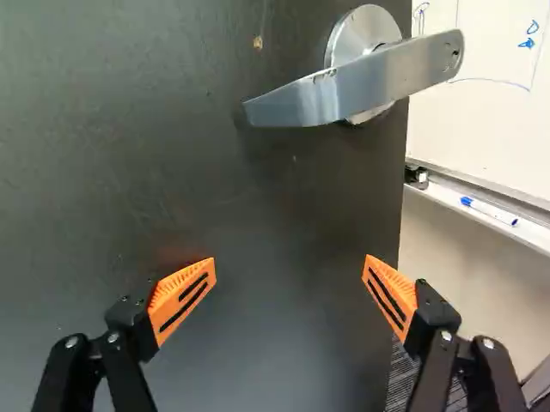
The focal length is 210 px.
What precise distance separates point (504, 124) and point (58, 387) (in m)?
0.694

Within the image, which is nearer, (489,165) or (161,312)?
(161,312)

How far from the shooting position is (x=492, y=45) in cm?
37.4

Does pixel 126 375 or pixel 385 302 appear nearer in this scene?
pixel 126 375

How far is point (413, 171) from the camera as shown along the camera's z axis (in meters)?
0.657

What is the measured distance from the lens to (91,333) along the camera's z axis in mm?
158

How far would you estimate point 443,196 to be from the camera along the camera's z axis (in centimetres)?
56.2

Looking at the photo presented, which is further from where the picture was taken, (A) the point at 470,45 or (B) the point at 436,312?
(A) the point at 470,45

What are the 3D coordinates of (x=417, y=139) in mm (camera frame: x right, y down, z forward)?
(416, -235, 626)

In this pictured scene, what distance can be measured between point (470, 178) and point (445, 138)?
12.5cm

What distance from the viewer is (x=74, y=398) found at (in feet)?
0.247

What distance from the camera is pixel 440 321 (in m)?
0.109

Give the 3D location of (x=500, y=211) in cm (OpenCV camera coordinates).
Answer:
(49.5, -0.9, 45.2)

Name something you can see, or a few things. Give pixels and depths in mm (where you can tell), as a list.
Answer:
- marker tray [449, 190]: 570 mm
- whiteboard [473, 112]: 458 mm
- lever [352, 81]

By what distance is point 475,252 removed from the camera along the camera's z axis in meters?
0.675

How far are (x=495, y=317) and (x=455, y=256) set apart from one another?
0.733 feet

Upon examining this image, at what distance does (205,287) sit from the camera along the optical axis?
0.171m

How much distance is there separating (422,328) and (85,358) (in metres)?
0.169
